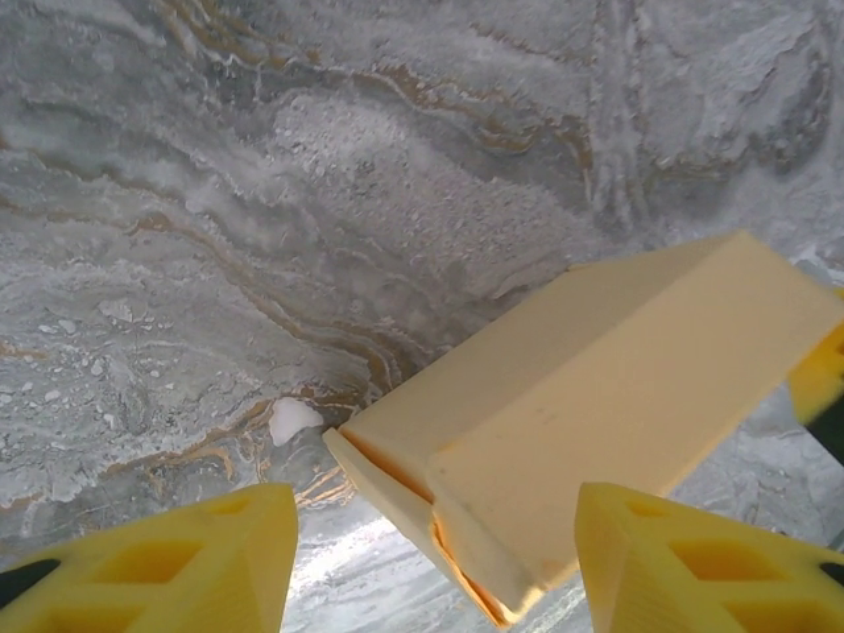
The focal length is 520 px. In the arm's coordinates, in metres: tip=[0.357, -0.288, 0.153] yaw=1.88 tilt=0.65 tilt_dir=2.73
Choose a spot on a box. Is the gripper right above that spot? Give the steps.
Box: pixel (619, 381)
Where the gripper would land: (290, 411)
Gap right in the image ≈ 0.068 m
Gap up in the image ≈ 0.018 m
Image right, in the arm's axes = (cos(yaw), sin(yaw)) = (cos(1.88), sin(1.88)) = (-0.304, 0.953)
Image up, in the arm's axes = (-sin(yaw), cos(yaw)) = (-0.953, -0.304)
Move = gap right · image right + gap up · image up = 0.068 · (-0.304, 0.953) + 0.018 · (-0.953, -0.304) = (-0.038, 0.059) m
New position = tip + move = (0.357, -0.288) + (-0.038, 0.059) = (0.319, -0.229) m
Length of the move = √((-0.038)² + 0.059²) = 0.070 m
Lined up (within 0.02 m)? 0.070 ≥ 0.02, so no
